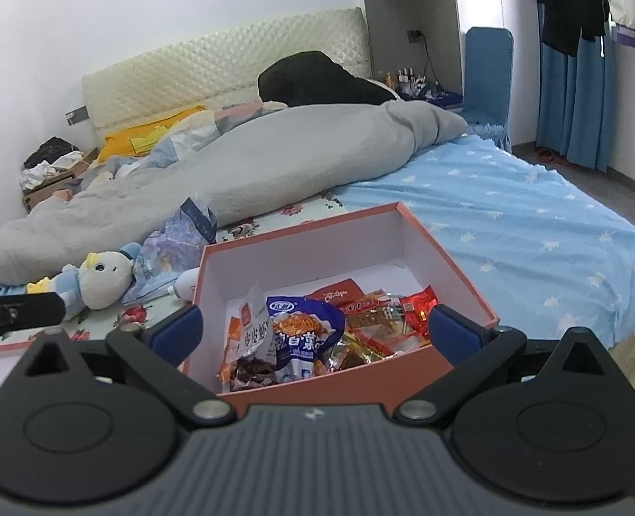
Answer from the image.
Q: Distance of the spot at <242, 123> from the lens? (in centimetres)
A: about 108.0 centimetres
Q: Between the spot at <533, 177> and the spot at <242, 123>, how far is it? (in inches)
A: about 35.4 inches
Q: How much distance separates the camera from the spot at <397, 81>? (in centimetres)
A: about 200.8 centimetres
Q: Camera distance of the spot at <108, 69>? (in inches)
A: about 63.0 inches
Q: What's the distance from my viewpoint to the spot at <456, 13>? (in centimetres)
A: about 147.7 centimetres
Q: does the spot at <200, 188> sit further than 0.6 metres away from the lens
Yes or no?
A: yes
